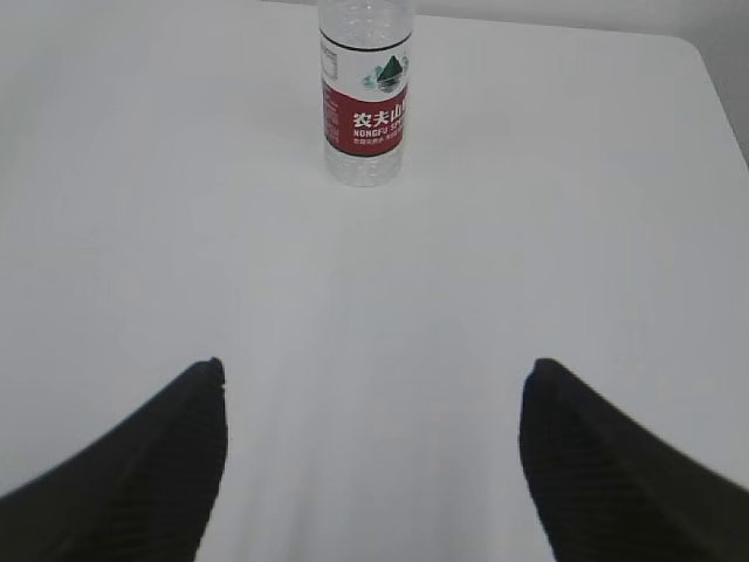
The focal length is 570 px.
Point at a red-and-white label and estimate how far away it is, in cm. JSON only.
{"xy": [365, 81], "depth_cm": 38.0}
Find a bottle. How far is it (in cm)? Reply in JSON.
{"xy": [365, 34], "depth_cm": 35.7}
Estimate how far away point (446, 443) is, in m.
0.337
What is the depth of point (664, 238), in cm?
44.0
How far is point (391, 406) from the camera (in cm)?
34.9
